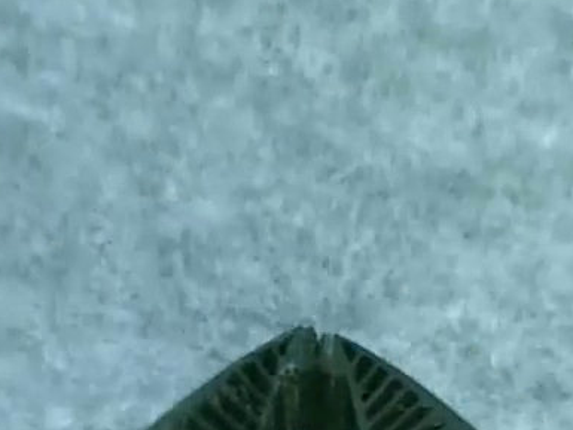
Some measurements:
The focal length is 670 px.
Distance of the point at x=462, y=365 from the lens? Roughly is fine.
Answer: About 5 in
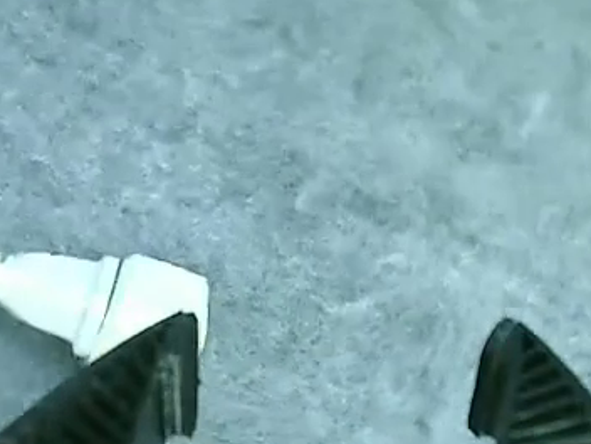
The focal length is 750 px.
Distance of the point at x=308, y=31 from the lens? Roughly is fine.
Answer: About 6 in
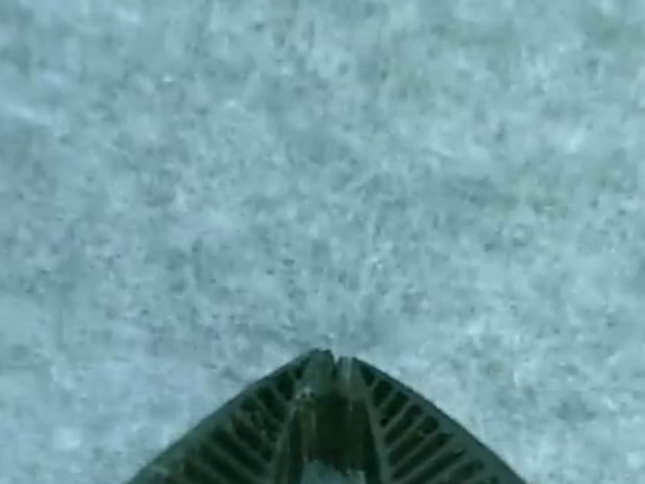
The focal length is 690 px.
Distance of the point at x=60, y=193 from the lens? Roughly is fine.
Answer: About 5 in
